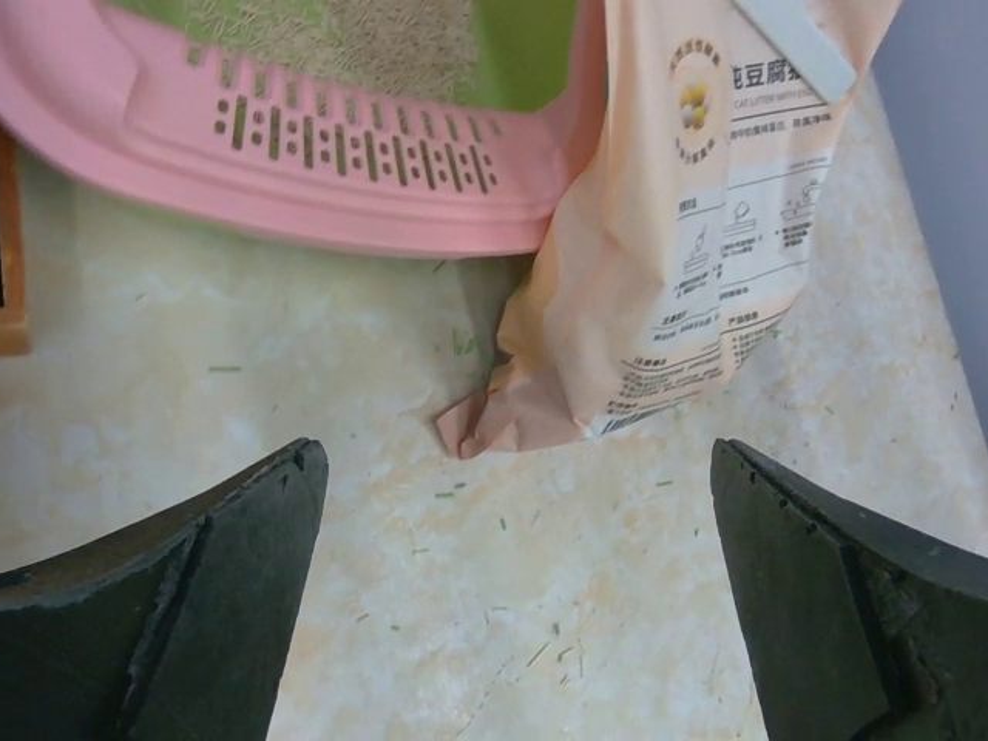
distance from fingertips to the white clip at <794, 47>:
30.4 cm
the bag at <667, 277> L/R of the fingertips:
Right
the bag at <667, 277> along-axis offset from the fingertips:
12.9 cm
